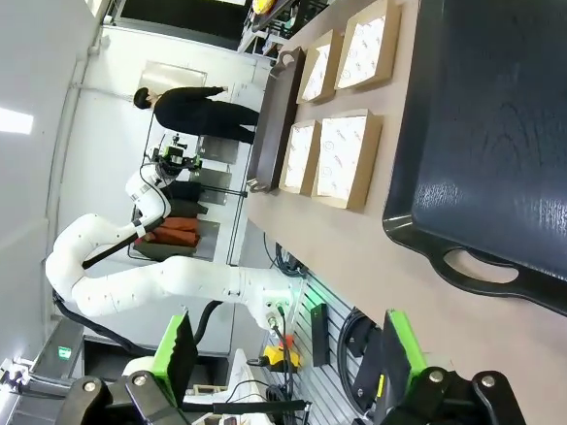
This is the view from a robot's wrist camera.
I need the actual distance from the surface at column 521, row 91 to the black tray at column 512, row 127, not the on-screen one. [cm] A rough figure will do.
Somewhere around 4 cm.

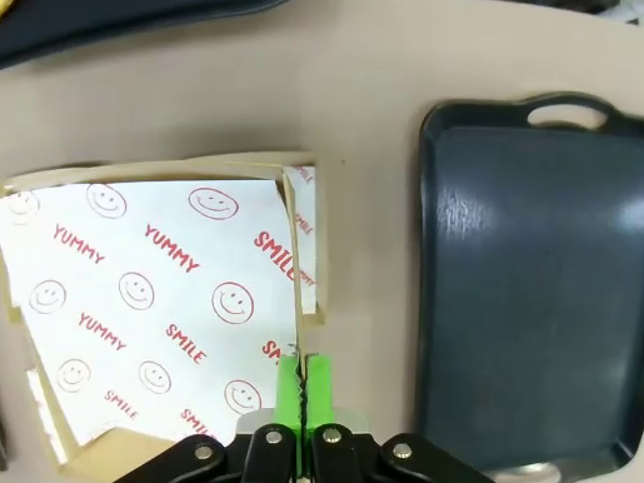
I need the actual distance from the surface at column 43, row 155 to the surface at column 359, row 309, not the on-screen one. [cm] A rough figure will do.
Somewhere around 34 cm.

